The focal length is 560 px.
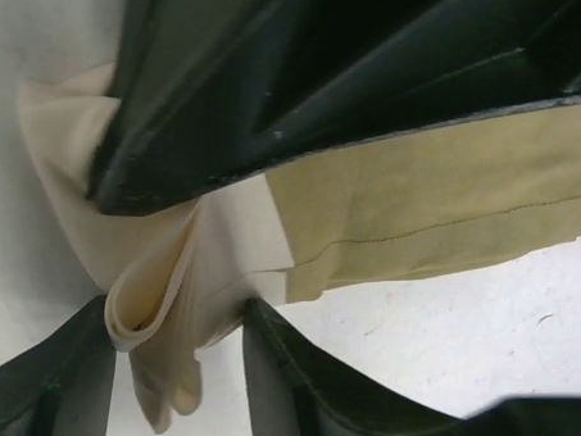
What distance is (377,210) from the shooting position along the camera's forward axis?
151 millimetres

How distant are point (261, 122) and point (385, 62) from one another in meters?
0.021

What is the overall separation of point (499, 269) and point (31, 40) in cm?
17.1

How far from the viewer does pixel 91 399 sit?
104mm

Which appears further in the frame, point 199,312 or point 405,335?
point 405,335

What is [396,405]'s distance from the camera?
0.079m

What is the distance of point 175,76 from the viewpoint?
0.251 ft

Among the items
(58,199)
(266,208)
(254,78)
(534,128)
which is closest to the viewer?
(254,78)

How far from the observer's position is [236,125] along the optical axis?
9.3 cm

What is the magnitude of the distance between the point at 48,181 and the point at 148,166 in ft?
0.097

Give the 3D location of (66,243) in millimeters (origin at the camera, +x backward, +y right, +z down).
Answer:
(-127, -54, 6)

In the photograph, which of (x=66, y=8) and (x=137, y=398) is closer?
(x=66, y=8)

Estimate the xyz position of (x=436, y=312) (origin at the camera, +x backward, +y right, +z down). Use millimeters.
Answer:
(-209, 51, 34)

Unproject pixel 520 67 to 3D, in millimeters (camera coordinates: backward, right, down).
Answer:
(-100, 37, -25)

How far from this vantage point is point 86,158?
10.2 cm

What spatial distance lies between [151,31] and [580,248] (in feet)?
0.625

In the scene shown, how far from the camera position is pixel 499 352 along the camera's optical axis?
0.244 m

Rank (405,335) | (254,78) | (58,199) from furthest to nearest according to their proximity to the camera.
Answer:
(405,335) > (58,199) > (254,78)

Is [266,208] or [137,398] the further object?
[137,398]

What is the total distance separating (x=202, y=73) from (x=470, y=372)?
0.680 feet

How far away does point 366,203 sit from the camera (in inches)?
5.83

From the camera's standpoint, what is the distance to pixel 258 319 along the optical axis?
12.2 centimetres

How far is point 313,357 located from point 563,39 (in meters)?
0.065
